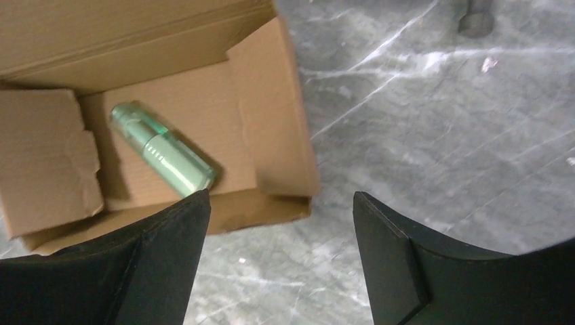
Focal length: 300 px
Sorting the image centre and the box at [190, 57] by x ascending, which comes first, the object or the centre?
=> the object
If you average the pixel positions of the hammer at [478, 20] and the bottle at [182, 168], is the result to the right or left of the hammer at [478, 20]?
=> left
After releasing the hammer at [478, 20], which way in the camera image should the wrist move to get to the bottle at [182, 168], right or left?
=> left
